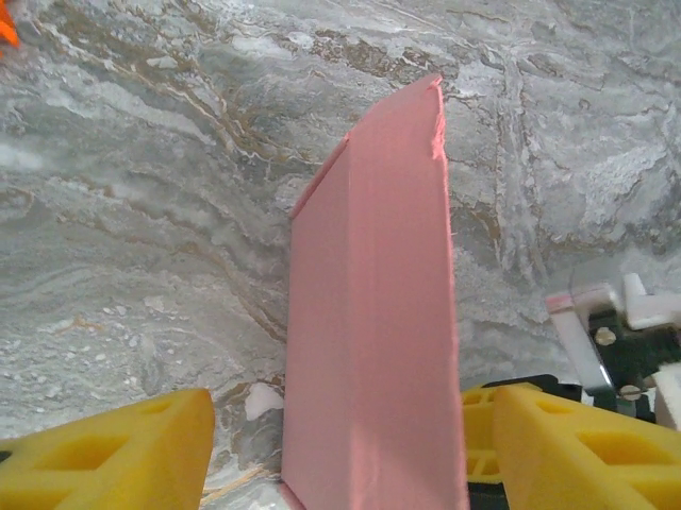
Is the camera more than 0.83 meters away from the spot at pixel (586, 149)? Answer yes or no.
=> No
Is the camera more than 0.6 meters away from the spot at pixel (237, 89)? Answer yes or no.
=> No
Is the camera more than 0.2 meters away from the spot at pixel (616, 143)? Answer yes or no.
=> Yes
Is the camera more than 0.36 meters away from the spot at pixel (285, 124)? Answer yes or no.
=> No
